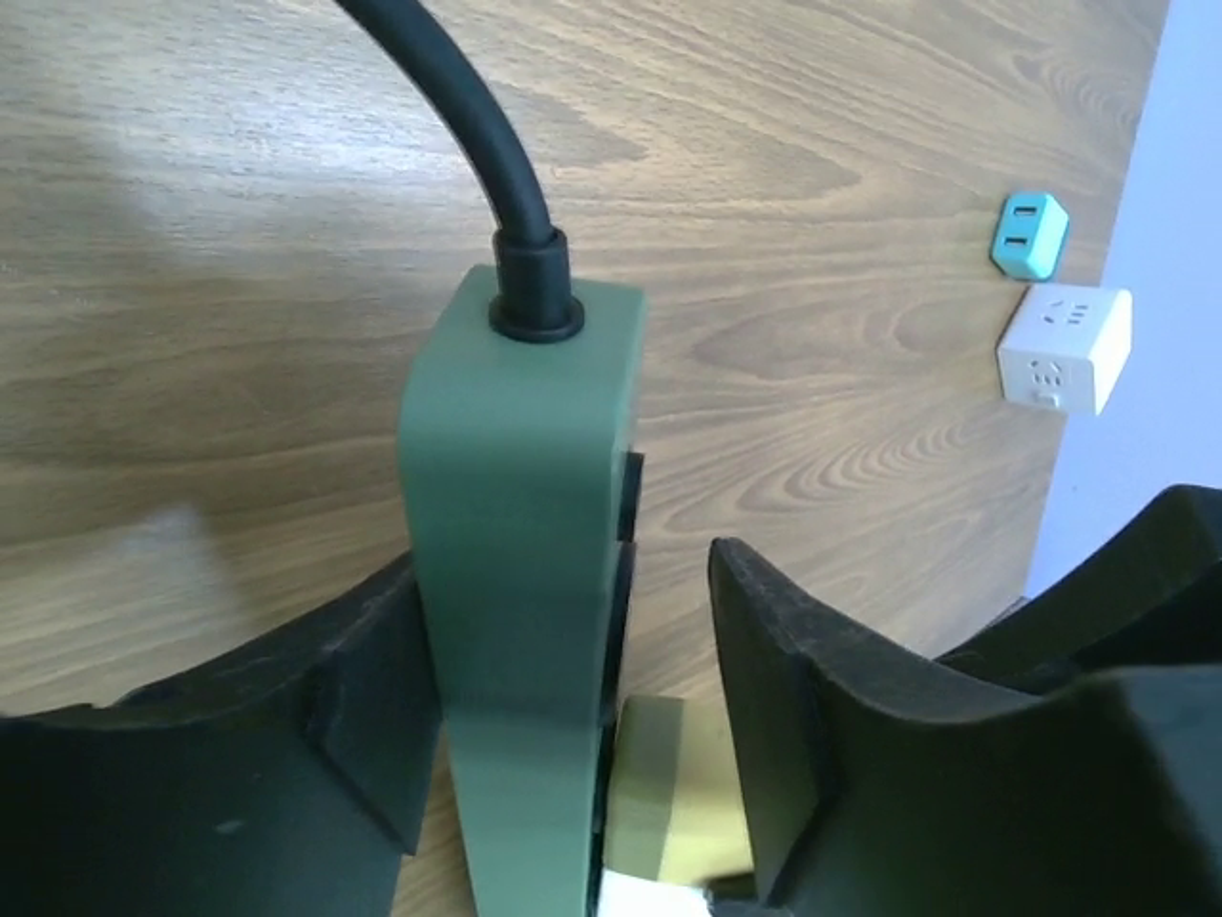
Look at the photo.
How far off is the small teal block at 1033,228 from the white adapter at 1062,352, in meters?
0.083 m

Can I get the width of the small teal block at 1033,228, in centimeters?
4.1 cm

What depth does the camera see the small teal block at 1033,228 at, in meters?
0.424 m

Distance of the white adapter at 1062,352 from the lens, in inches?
18.1 in

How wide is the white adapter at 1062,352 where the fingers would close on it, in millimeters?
82 mm

